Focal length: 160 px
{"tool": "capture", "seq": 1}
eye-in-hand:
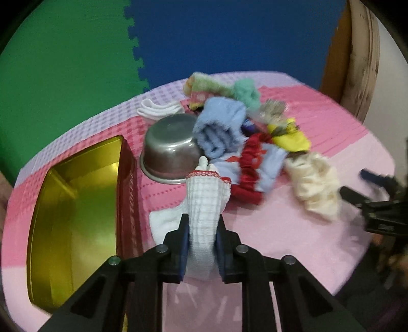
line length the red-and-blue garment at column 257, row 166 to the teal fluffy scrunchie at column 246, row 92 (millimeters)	151
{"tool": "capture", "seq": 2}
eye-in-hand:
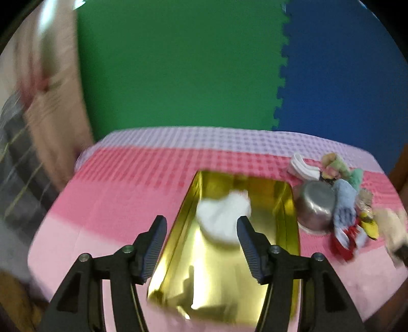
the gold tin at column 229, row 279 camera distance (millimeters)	191
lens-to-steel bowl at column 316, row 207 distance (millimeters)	225
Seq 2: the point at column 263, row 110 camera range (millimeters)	460
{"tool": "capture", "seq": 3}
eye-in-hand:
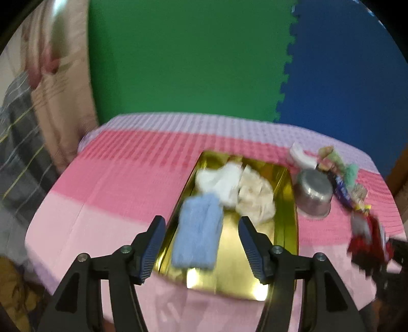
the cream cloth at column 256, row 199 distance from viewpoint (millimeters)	238
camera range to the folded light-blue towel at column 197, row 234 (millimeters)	195
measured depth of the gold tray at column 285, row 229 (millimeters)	217
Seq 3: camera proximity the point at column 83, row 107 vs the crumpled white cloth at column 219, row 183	crumpled white cloth at column 219, row 183
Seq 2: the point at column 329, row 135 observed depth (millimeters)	439
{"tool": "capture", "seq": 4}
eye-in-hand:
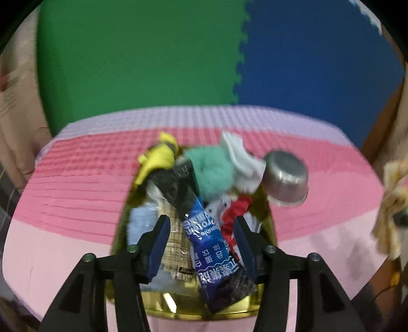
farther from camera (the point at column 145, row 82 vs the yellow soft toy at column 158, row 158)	point at column 145, row 82
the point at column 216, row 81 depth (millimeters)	428
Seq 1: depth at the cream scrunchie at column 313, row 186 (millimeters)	162
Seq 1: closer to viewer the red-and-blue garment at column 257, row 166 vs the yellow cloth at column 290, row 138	red-and-blue garment
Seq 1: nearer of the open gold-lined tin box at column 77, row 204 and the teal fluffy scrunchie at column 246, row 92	open gold-lined tin box
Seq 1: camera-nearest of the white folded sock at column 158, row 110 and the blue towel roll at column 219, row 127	blue towel roll
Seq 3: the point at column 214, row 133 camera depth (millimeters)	449
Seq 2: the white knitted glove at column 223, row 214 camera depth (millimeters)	239
